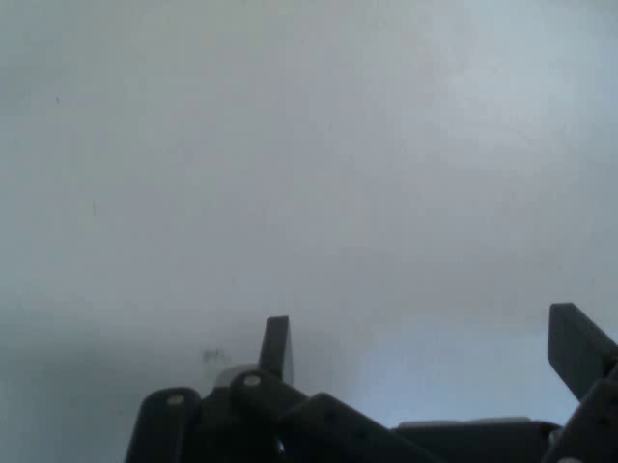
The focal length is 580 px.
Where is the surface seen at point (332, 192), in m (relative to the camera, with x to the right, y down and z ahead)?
(0.011, -0.018, 0.271)

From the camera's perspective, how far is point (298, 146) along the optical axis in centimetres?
27.0

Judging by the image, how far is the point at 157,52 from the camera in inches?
10.42

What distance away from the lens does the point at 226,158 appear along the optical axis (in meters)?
0.27

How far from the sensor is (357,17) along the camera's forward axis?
0.27m

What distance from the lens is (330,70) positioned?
0.887ft

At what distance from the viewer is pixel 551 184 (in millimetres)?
279

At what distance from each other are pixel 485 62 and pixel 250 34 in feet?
0.36

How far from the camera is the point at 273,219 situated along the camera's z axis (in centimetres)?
26.9

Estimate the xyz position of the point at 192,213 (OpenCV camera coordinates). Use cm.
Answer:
(-5.3, -0.8, 26.7)

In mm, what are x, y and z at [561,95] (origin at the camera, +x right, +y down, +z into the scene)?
(119, -64, 279)

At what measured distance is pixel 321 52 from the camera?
0.27 m

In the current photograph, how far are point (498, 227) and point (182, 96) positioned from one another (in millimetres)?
159

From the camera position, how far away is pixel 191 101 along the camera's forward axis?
0.873 ft

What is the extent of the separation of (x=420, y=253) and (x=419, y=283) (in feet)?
0.05

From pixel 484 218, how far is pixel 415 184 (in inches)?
1.43

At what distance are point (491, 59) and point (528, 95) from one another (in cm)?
2.4

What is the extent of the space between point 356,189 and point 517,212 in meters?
0.08
